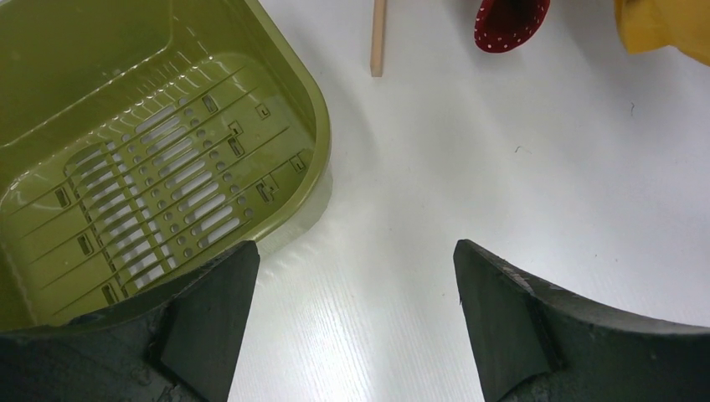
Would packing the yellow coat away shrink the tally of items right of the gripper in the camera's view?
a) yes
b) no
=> a
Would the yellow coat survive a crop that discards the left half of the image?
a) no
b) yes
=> b
